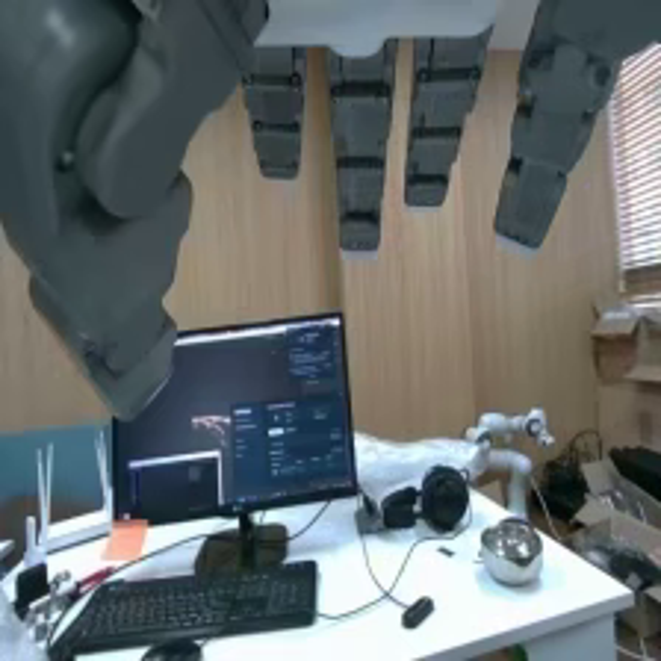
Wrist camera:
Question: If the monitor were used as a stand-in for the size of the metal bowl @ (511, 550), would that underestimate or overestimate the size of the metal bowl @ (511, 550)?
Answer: Overestimate.

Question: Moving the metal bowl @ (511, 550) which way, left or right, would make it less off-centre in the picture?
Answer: Left.

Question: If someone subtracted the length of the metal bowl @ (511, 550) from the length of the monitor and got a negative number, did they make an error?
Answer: Yes.

